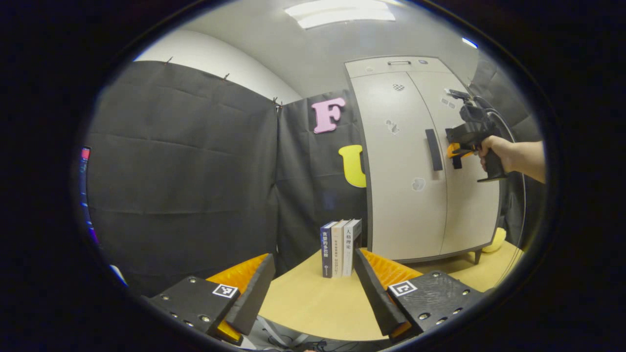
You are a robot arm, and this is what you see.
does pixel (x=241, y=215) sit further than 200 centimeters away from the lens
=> No.
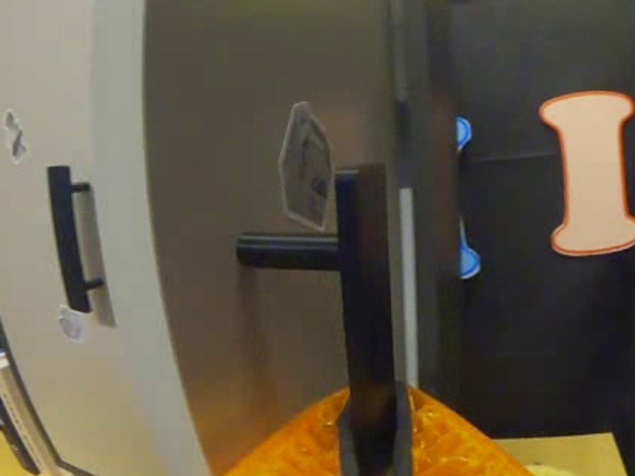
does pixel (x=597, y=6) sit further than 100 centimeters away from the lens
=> No.
